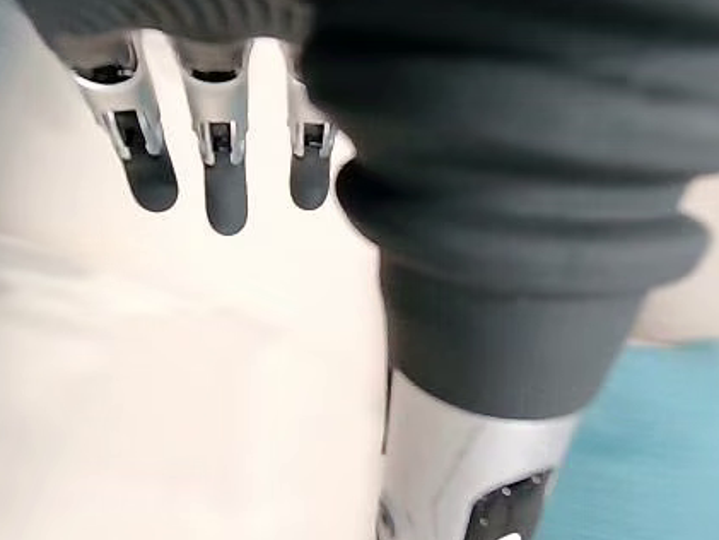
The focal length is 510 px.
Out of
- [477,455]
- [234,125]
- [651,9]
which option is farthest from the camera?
[234,125]

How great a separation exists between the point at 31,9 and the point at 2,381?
224mm

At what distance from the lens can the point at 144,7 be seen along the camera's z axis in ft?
0.25

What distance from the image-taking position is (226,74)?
127 millimetres

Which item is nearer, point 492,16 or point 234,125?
point 492,16

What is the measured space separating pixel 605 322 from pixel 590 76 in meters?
0.03

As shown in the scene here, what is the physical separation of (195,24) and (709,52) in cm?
6.6

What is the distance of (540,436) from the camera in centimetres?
7.0

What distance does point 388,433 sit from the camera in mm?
82

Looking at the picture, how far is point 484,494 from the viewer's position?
0.243 feet

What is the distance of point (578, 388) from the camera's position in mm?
68

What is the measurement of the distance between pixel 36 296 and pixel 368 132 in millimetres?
262

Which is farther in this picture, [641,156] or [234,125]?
[234,125]

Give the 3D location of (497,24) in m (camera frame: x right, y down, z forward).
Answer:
(0.012, -0.022, 0.051)

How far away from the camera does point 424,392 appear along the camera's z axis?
0.228ft

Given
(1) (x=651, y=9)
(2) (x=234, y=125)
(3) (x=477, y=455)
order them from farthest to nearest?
(2) (x=234, y=125) > (3) (x=477, y=455) > (1) (x=651, y=9)

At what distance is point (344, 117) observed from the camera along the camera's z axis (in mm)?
61

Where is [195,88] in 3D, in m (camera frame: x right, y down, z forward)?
(-0.041, -0.045, 0.129)

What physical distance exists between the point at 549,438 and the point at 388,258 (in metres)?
0.03

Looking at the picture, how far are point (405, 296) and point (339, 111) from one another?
0.077ft

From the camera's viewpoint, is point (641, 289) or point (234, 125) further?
point (234, 125)

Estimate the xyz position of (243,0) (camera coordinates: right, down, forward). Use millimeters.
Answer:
(-16, -36, 72)

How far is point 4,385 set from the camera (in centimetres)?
23.5
